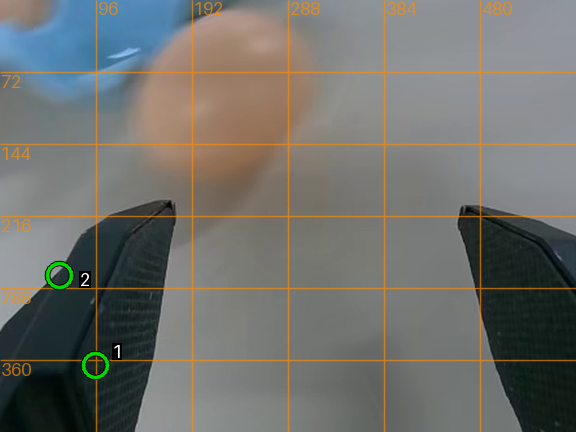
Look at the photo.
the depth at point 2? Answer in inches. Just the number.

2.6

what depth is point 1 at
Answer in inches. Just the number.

2.4

